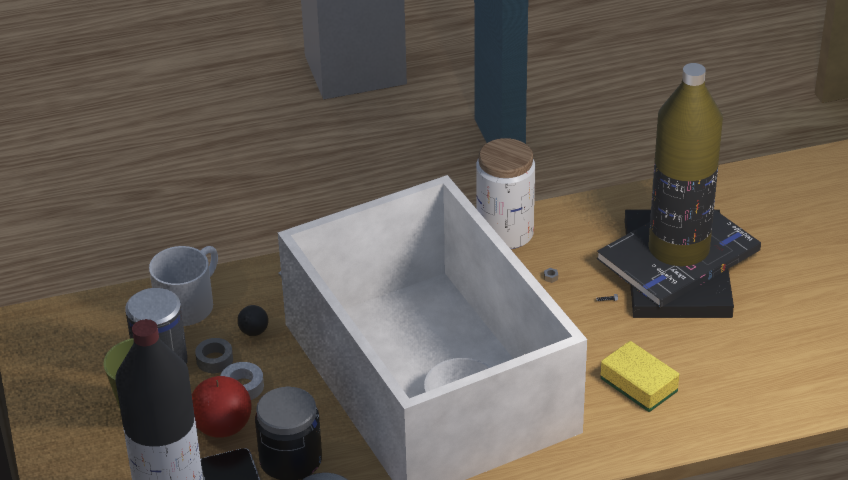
**Question:** How far from the camera would you say pixel (349,112) is?
(A) 3.07m
(B) 6.54m
(C) 9.55m
(D) 4.48m
**Answer:** (D)

**Question:** camera to the sponge seen at (639,376) distance pls
(A) 2.65m
(B) 5.26m
**Answer:** (A)

**Question:** Which of the two, the jar seen at (288,433) or pixel (496,53), is further from the camera?
(A) pixel (496,53)
(B) the jar seen at (288,433)
**Answer:** (A)

**Question:** What distance is the mug seen at (186,279) from the camera at?
(A) 13.34m
(B) 2.84m
(C) 6.16m
(D) 28.90m
**Answer:** (B)

**Question:** Which sits closer to the camera, pixel (284,303) or pixel (270,225), in this frame?
(A) pixel (270,225)
(B) pixel (284,303)
**Answer:** (B)

**Question:** Estimate how far from the lens pixel (101,341) is.
(A) 2.77m
(B) 5.48m
**Answer:** (A)

**Question:** Tell me how far into the scene pixel (446,348) sits, measured from the camera.
(A) 2.74m
(B) 10.93m
(C) 21.82m
(D) 5.47m
**Answer:** (A)

